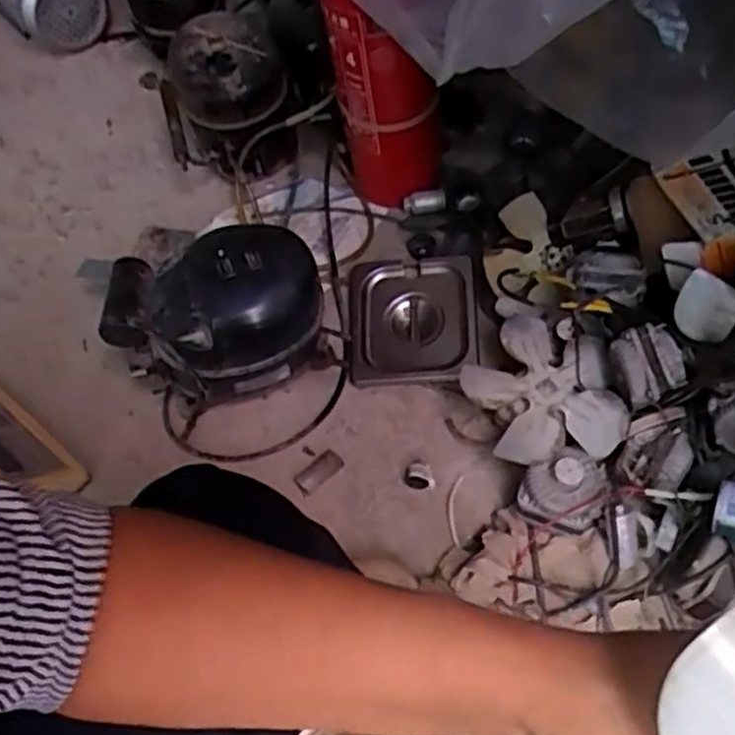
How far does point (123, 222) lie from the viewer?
1.076m

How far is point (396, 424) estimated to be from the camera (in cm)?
86.7

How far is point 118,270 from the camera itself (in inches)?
32.90

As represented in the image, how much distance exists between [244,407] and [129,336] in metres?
0.166

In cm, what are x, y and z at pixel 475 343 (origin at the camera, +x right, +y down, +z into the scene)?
(12.9, -2.8, 89.1)

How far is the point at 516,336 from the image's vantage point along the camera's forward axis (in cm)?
81.9

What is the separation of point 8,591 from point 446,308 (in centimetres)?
72.0

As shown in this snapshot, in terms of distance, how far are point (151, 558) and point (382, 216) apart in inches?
31.37

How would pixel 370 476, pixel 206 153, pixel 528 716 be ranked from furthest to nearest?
pixel 206 153 > pixel 370 476 > pixel 528 716

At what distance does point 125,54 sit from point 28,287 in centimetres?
36.8

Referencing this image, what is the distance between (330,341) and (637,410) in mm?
360

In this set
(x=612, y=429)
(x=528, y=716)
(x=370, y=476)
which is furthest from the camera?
(x=370, y=476)

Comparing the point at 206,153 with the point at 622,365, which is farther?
the point at 206,153

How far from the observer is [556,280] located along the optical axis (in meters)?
0.857

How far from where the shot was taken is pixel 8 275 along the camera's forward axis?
1006mm

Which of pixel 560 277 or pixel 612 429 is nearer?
pixel 612 429

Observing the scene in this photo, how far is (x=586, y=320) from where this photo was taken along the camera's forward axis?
0.830 m

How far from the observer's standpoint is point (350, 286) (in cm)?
95.7

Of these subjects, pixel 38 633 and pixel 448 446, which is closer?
pixel 38 633

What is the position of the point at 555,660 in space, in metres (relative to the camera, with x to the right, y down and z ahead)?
(0.066, 0.102, 0.254)

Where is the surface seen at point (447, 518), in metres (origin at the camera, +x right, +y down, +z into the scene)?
(0.086, 0.163, 0.801)

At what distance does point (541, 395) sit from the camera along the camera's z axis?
78.4cm

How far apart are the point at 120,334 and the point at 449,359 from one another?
14.53 inches
